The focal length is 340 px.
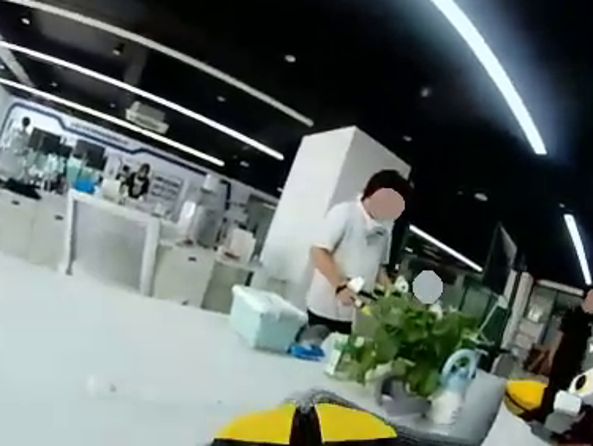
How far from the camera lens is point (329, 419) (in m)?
0.090

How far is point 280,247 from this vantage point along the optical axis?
12.836 feet

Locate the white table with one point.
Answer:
(2,375)

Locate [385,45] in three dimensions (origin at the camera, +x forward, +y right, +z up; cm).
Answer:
(237.0, 68.2, 145.1)

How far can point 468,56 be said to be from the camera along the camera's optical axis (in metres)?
2.061

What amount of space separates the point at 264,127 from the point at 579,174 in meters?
4.214

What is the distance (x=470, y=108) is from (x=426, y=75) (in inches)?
20.59

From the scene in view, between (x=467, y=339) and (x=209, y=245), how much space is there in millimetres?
3190

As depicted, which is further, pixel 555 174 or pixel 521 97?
pixel 555 174

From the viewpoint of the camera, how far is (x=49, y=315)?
1.858 feet

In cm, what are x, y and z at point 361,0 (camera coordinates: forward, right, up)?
(200.6, 43.1, 161.9)

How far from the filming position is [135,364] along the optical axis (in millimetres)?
554

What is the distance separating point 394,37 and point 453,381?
2426mm

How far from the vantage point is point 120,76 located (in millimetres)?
4336

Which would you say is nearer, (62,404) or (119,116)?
(62,404)

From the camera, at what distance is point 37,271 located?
76.4 cm

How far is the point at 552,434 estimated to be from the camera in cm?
22.7

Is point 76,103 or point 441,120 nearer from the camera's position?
point 441,120
